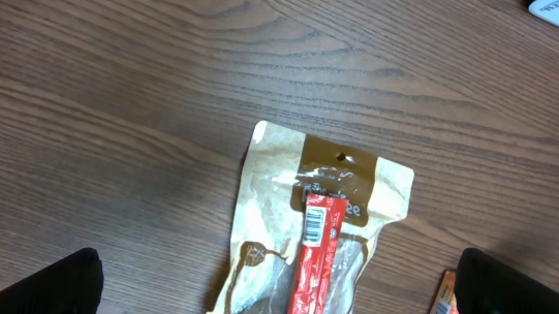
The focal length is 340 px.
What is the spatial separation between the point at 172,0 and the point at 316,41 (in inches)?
4.63

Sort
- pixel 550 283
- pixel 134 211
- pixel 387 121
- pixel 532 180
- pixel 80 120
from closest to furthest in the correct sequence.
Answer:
pixel 80 120, pixel 134 211, pixel 387 121, pixel 532 180, pixel 550 283

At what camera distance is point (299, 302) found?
28.3 centimetres

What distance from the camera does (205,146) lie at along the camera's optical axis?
10.86 inches

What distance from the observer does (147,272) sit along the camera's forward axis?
0.289 metres

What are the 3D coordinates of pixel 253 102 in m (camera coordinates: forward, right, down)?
(0.276, -0.021, -0.045)

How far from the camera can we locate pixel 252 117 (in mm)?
278

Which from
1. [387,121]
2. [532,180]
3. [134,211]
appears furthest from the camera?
[532,180]

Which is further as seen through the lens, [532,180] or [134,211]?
[532,180]

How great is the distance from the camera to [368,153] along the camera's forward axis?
302mm

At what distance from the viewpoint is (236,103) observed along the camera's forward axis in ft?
0.897

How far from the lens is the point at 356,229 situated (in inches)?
11.10

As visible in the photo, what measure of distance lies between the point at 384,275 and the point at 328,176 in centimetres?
12.9

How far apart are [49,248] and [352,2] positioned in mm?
321

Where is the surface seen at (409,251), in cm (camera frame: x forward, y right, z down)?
(33.2, 12.7, 9.2)

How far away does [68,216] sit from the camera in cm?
26.7

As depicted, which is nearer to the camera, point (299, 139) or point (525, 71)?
point (299, 139)

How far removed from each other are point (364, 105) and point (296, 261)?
14.5cm

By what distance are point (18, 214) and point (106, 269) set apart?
0.081m

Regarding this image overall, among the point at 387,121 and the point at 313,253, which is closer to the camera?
the point at 313,253

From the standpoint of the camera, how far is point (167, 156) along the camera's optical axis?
27.2 centimetres

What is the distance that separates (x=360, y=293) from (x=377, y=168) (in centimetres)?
12.8

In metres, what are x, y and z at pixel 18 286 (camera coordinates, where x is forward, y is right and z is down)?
(0.071, -0.056, 0.028)
